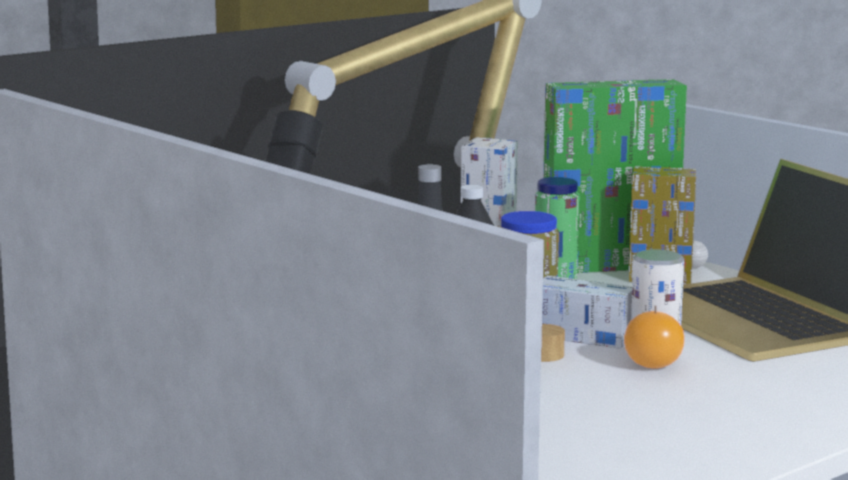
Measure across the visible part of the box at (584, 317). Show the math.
Physical size ≈ 8.4 cm
Edge pixels: (581, 342), (589, 281)
Size in the image = sqrt((589 - 581)^2 + (342 - 281)^2) = 62 px
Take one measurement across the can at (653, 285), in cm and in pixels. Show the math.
Physical size ≈ 6.5 cm
Edge pixels: (632, 285), (682, 287)
Size in the image = sqrt((682 - 632)^2 + (287 - 285)^2) = 50 px
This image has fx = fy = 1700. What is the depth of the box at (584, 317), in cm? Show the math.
Depth = focal length * physical size / size in the image = 1700 * 8.4 / 62 = 230.3 cm
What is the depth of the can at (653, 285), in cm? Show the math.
Depth = focal length * physical size / size in the image = 1700 * 6.5 / 50 = 221.0 cm
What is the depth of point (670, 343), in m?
2.132
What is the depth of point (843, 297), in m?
2.338
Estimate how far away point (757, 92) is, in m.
5.684
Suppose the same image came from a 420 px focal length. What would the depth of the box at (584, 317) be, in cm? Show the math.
Depth = focal length * physical size / size in the image = 420 * 8.4 / 62 = 56.9 cm
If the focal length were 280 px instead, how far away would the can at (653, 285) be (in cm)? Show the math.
Depth = focal length * physical size / size in the image = 280 * 6.5 / 50 = 36.4 cm
